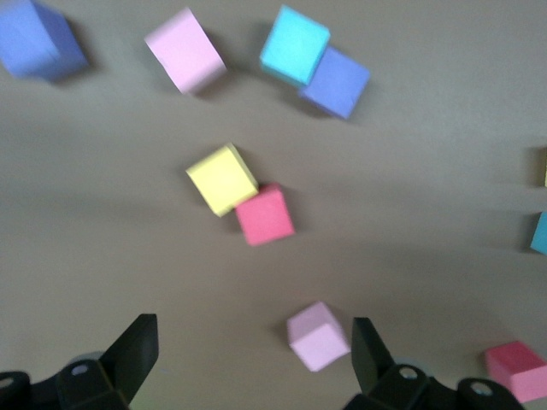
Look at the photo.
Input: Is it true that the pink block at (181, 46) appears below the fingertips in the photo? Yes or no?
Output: no
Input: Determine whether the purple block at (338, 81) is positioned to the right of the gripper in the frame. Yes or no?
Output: yes
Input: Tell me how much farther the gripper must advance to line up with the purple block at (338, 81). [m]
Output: ~0.237 metres
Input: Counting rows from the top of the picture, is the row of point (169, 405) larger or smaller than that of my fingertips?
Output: larger
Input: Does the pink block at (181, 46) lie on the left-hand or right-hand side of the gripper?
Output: left
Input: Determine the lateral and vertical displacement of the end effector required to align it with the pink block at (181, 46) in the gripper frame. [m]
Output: 0.094 metres to the left and 0.222 metres up
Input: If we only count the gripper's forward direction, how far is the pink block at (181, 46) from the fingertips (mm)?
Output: ~217 millimetres
